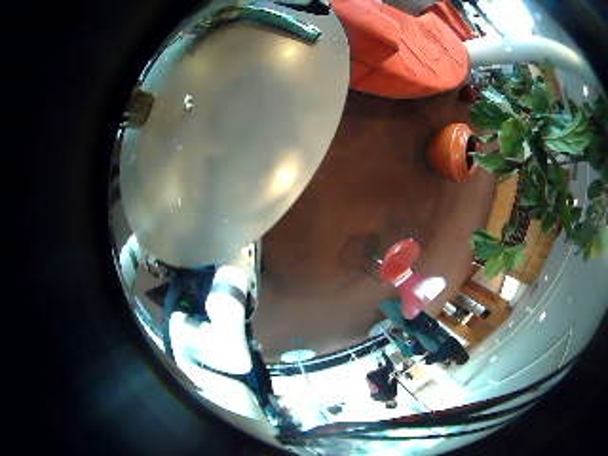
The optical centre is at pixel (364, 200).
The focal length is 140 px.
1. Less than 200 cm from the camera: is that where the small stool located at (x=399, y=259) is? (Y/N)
Y
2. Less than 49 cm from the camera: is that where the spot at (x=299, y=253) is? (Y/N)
N
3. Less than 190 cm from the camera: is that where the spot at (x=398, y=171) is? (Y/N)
Y
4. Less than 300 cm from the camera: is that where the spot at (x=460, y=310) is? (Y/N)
N
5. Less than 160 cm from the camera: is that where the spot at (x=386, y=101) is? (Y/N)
Y
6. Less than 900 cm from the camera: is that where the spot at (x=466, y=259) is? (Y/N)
Y
